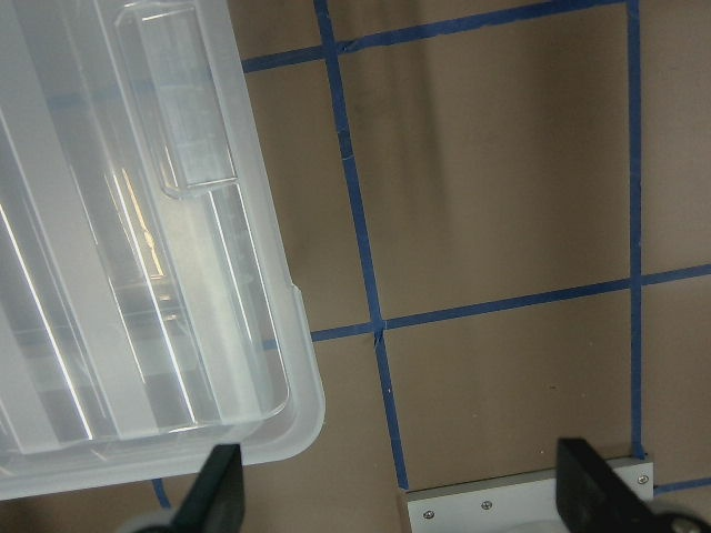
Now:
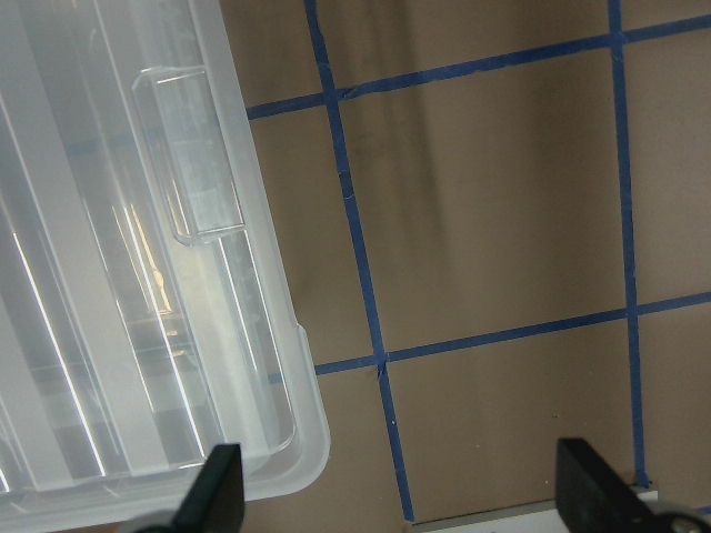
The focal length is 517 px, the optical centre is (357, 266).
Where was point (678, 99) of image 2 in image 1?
[694, 60]
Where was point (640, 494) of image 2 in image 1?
[636, 469]
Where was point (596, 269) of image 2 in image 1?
[600, 237]
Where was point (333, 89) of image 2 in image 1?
[333, 42]
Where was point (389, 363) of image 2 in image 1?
[386, 331]
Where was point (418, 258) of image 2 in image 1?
[418, 223]
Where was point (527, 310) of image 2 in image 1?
[528, 279]
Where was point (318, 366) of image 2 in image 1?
[314, 333]
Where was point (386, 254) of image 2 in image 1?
[385, 219]
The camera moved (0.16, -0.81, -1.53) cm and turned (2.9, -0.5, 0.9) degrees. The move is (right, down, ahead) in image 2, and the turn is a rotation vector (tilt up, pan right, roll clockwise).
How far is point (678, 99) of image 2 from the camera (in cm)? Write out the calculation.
Same point in image 1: (694, 60)
Lens distortion: small
Corrected for the turn = (694, 60) rotated by (-2.9, 0.5, -0.9) degrees = (691, 83)
Shift in y = 83 − 99 = -16 px
Pixels from centre = 83 − 266 = -183 px
Depth = (focal length × move down − pixels from centre × move ahead) ÷ shift = (517 × (-0.81) − (-183) × (-1.53)) ÷ (-16) = (-418.77 − 279.99) ÷ (-16) = -698.76 ÷ (-16) = 43.7 cm
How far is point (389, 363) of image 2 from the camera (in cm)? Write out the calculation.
Same point in image 1: (386, 331)
Lens distortion: small
Corrected for the turn = (386, 331) rotated by (-2.9, 0.5, -0.9) degrees = (392, 357)
Shift in y = 357 − 363 = -6 px, too small to triangulate
Depth ≈ 49.0 cm
